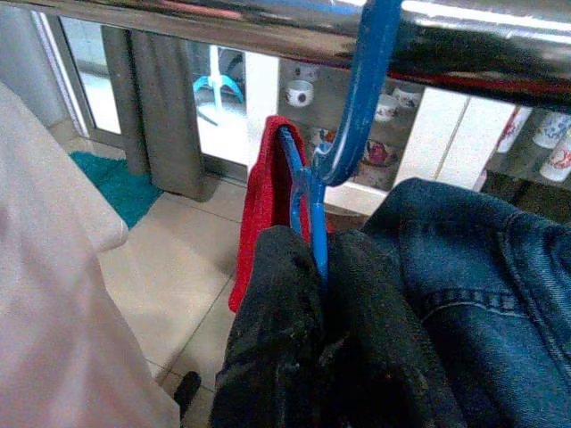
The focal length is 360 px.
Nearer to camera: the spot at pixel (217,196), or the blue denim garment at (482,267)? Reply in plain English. The blue denim garment at (482,267), it seems.
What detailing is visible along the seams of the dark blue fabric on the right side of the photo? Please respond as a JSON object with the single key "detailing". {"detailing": "visible stitching"}
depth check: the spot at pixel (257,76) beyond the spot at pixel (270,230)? Yes.
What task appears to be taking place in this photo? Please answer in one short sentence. Clothes appear to be being handled on a hanging rail.
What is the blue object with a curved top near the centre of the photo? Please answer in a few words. A plastic clothes hanger
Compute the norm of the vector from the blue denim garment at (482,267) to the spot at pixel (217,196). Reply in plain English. About 123.0 cm, straight-line.
